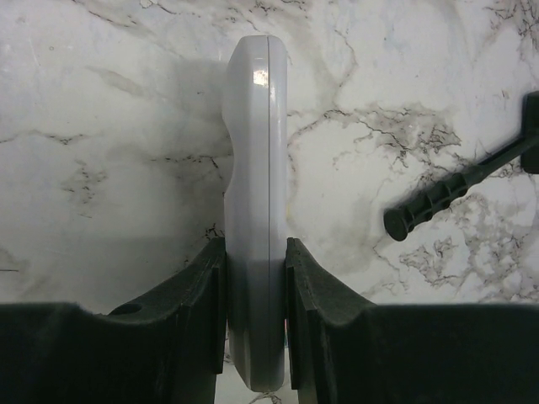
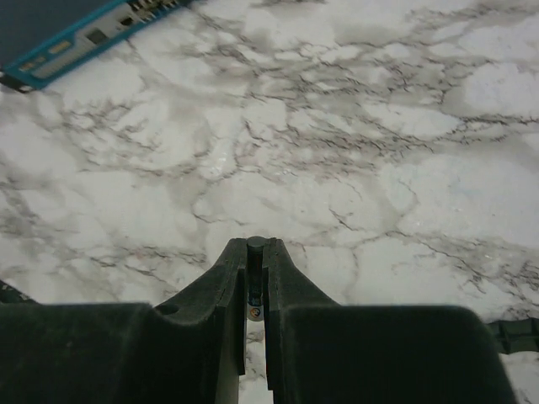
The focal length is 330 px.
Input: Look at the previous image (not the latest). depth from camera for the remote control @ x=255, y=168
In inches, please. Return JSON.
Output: {"answer_in": 4.2}
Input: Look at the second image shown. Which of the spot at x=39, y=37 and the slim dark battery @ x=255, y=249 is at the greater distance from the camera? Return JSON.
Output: {"answer": "spot at x=39, y=37"}
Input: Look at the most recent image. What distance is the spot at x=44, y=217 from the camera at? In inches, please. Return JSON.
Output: {"answer_in": 13.8}
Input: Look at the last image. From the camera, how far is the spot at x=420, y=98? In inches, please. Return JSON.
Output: {"answer_in": 10.7}
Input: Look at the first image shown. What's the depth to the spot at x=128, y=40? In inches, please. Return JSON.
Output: {"answer_in": 4.9}
